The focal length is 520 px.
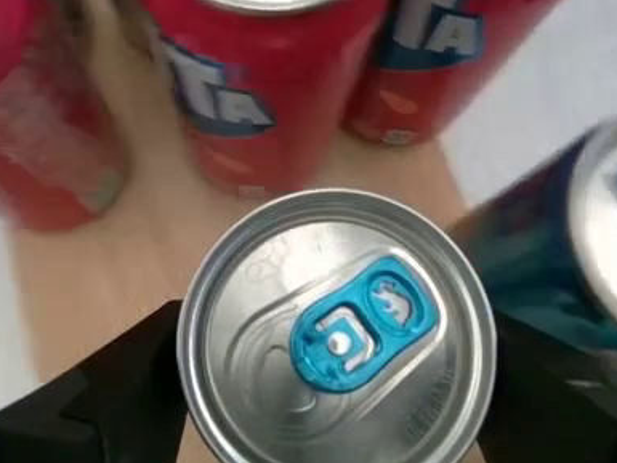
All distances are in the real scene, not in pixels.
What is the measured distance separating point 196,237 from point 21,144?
0.088m

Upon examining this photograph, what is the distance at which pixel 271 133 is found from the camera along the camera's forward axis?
155 millimetres

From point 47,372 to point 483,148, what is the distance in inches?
9.49

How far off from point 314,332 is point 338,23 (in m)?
0.074

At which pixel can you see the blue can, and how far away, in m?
(337,337), 0.083 m

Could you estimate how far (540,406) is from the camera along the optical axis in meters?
0.087

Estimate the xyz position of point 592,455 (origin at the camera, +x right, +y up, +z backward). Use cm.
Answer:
(4.0, -3.2, -7.5)

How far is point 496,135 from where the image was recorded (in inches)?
11.54

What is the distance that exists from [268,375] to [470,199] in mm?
222

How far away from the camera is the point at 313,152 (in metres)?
0.188

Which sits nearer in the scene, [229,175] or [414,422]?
[414,422]

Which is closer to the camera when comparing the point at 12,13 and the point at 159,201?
the point at 12,13

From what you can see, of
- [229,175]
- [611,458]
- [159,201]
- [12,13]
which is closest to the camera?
[611,458]

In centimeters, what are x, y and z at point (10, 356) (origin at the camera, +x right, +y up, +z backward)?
(-14.3, -6.0, -23.7)

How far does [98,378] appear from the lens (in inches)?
2.71

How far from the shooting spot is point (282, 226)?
0.294 ft

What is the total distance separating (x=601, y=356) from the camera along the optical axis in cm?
9.6

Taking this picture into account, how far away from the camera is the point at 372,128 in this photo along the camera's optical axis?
8.67 inches
